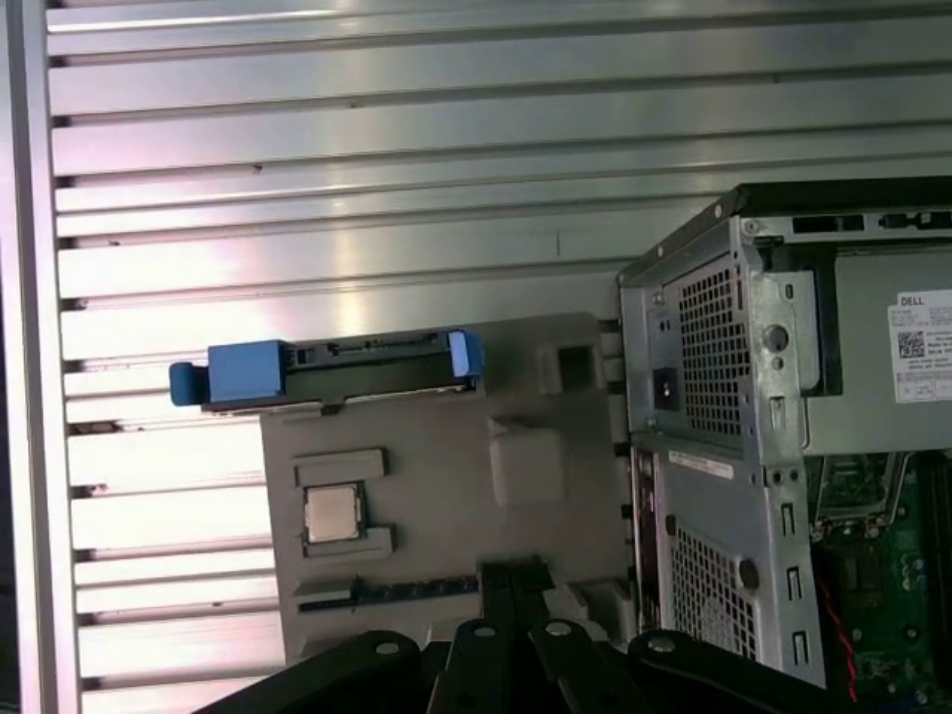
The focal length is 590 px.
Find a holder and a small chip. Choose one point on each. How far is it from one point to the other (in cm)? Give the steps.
Holder: at (445, 506), depth ≈ 36.8 cm
Small chip: at (333, 512), depth ≈ 35.6 cm
Difference across the image ≈ 6.7 cm
Depth difference = 36.8 − 35.6 = 1.2 cm
Distance = √(difference across the image² + depth difference²) = √(6.7² + 1.2²) = 6.8 cm
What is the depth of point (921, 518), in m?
0.364
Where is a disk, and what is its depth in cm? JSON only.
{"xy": [327, 371], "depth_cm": 22.3}
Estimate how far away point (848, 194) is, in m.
0.213
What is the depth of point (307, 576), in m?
0.362
